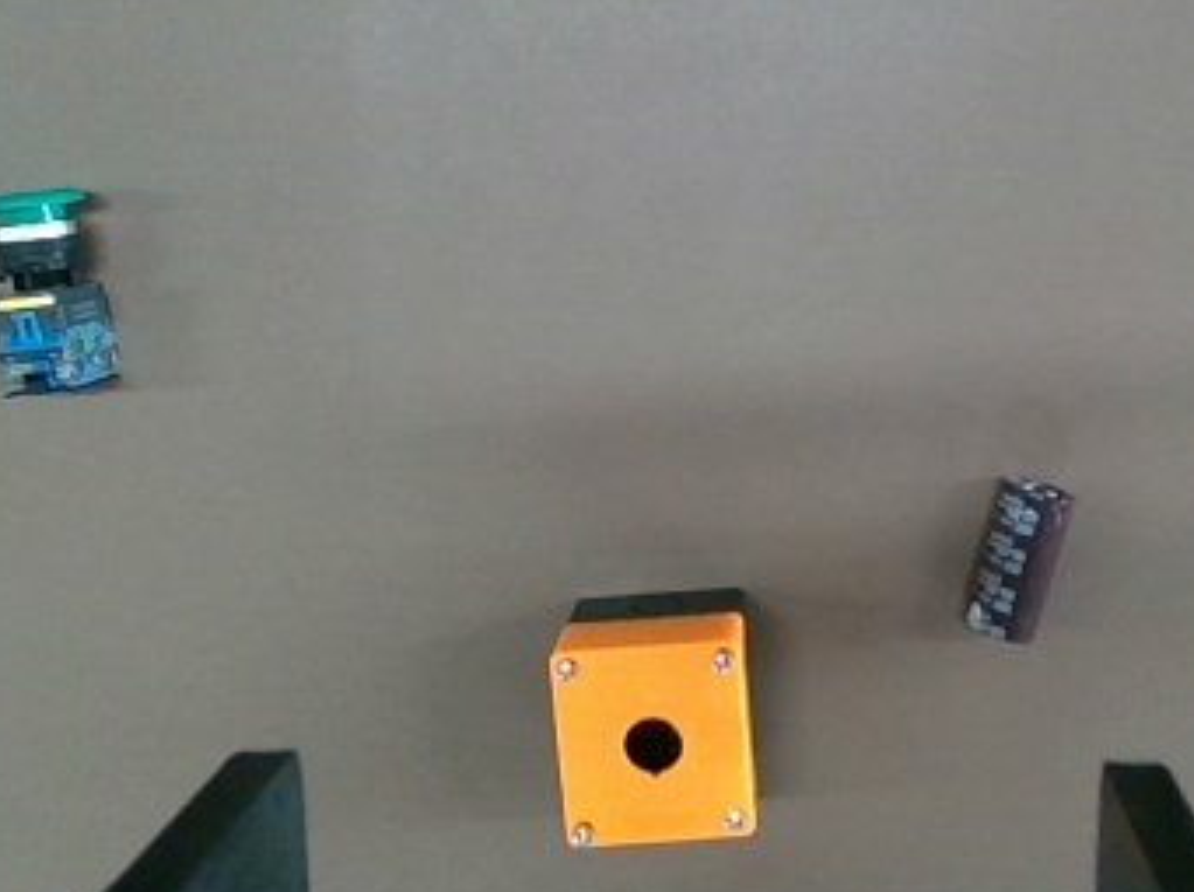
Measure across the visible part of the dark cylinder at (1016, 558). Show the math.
Real size ≈ 6.7 cm
Opposite edges: (994, 639), (1038, 481)
Apparent size = √((1038 - 994)² + (639 - 481)²) = 164 px
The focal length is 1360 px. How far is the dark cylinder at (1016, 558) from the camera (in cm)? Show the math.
Distance from the camera = focal length × real size / apparent size = 1360 × 6.7 / 164 = 55.6 cm
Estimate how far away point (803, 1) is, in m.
0.537
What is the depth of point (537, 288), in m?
0.550
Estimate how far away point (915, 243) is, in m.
0.550
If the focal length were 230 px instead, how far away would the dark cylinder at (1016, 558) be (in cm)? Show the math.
Distance from the camera = focal length × real size / apparent size = 230 × 6.7 / 164 = 9.4 cm
